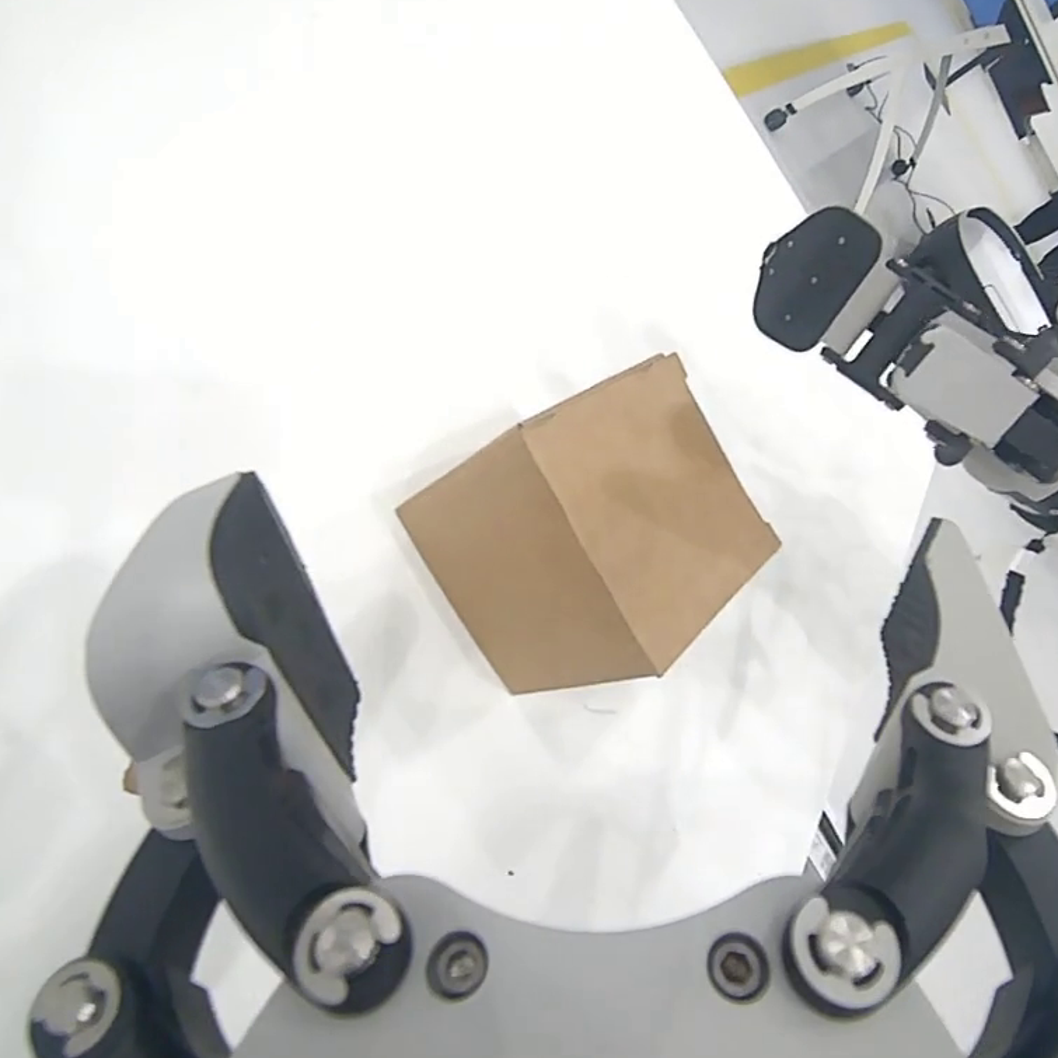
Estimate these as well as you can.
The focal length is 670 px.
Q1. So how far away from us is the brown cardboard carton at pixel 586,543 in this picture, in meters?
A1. About 0.189 meters.

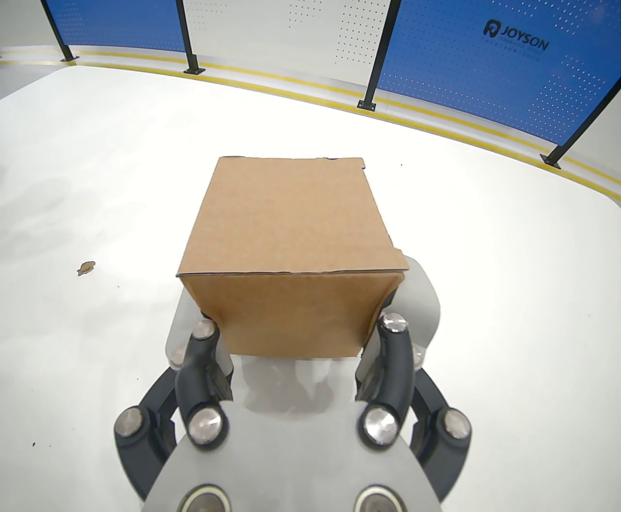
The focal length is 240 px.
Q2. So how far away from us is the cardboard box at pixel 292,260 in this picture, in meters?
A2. About 0.082 meters.

